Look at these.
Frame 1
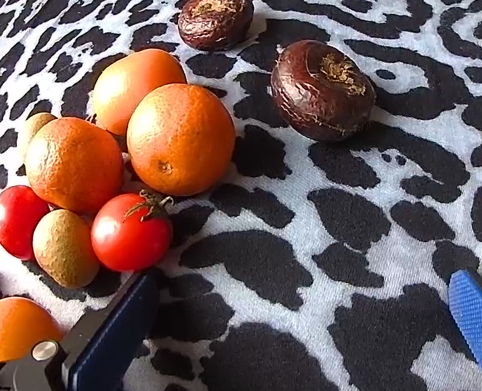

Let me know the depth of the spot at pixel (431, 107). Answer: I'd say 13.7 cm.
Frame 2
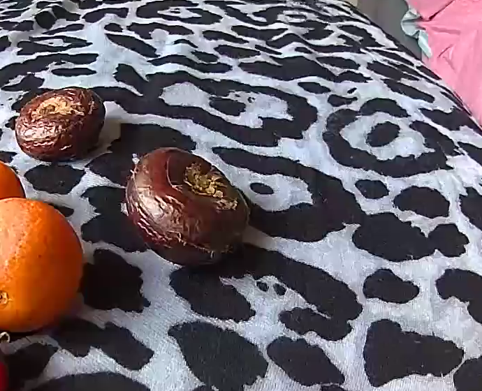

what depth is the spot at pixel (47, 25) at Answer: The depth is 30.7 cm.
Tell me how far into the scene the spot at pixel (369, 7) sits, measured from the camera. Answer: It's 155.2 cm away.
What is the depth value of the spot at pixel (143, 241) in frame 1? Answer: About 10.9 cm.
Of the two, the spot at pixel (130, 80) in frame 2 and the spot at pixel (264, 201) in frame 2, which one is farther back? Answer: The more distant is the spot at pixel (130, 80) in frame 2.
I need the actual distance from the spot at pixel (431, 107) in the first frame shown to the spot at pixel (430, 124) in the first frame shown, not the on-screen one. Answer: Estimated: 1.1 cm.
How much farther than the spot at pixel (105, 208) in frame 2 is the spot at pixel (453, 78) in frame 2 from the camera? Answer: It's 102.2 cm farther away.
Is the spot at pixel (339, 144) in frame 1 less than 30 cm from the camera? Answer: yep
